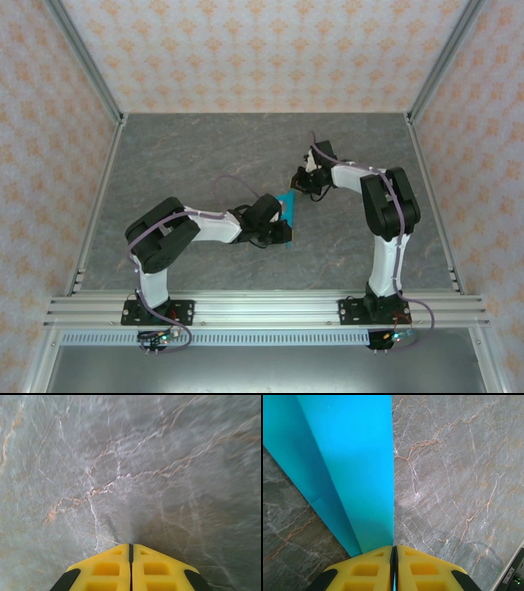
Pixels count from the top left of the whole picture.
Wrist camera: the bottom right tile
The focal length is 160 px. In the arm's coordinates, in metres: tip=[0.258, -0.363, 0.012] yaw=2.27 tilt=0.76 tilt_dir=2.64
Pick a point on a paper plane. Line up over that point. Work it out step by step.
Paper plane: pixel (356, 468)
Spot straight below the gripper: (391, 551)
Gap right in the picture ~ -0.020 m
Gap up in the picture ~ 0.049 m
Picture right, in the arm's axes = (cos(yaw), sin(yaw)) = (cos(2.27), sin(2.27)) = (-0.644, 0.765)
Picture up, in the arm's axes = (-sin(yaw), cos(yaw)) = (-0.765, -0.644)
Move = gap right * picture right + gap up * picture up = -0.020 * (-0.644, 0.765) + 0.049 * (-0.765, -0.644) = (-0.025, -0.047) m
New position = tip + move = (0.258, -0.363) + (-0.025, -0.047) = (0.233, -0.410) m
Length of the move = sqrt((-0.025)**2 + (-0.047)**2) = 0.053 m
Lined up to begin with (within 0.02 m)? 0.053 >= 0.02, so no
